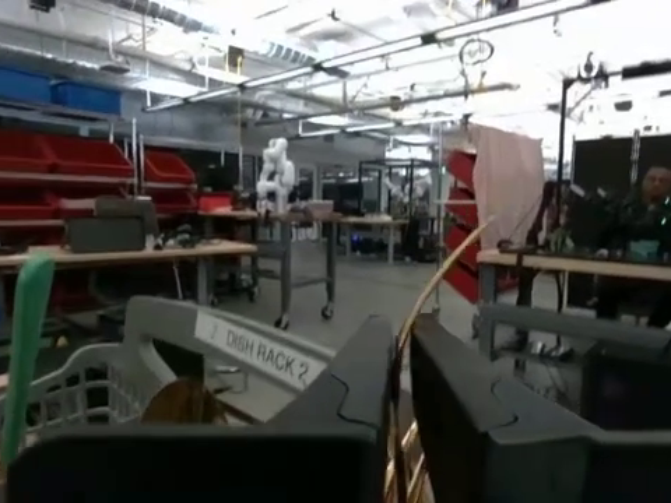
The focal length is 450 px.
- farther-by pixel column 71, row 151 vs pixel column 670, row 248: 1.22 m.
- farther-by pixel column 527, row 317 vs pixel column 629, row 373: 0.65 m.
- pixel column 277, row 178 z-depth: 3.56 m.
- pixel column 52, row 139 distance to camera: 3.31 m.
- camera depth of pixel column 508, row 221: 3.57 m.
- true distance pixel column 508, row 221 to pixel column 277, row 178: 1.87 m.
